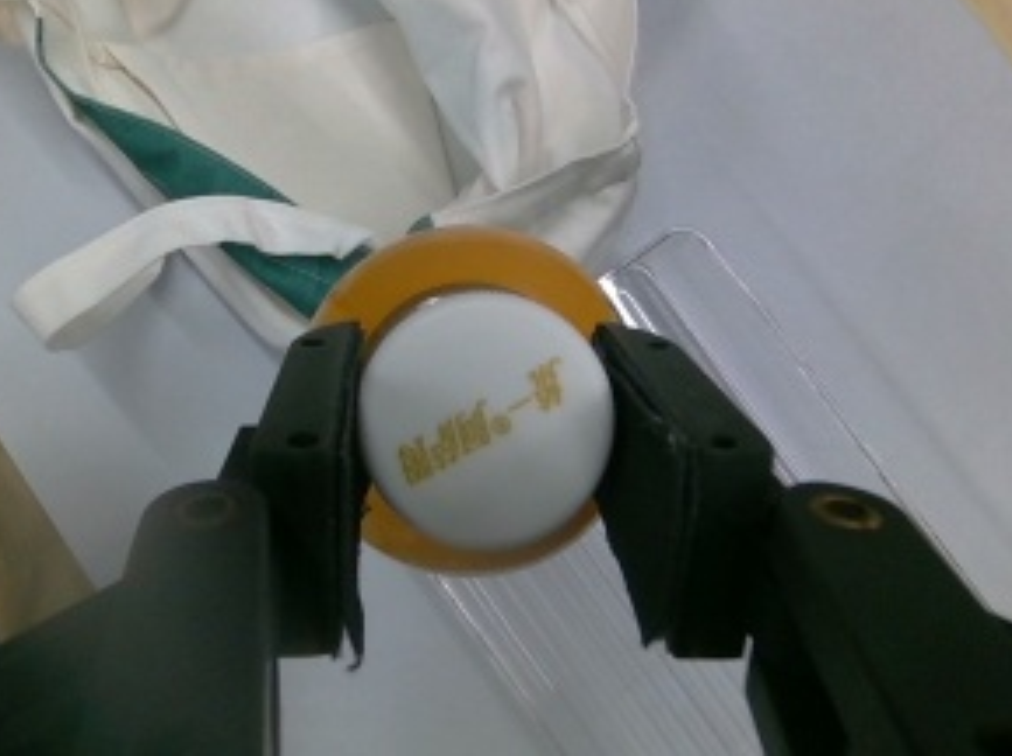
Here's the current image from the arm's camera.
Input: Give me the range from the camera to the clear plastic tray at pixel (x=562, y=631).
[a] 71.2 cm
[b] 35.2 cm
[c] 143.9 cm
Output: b
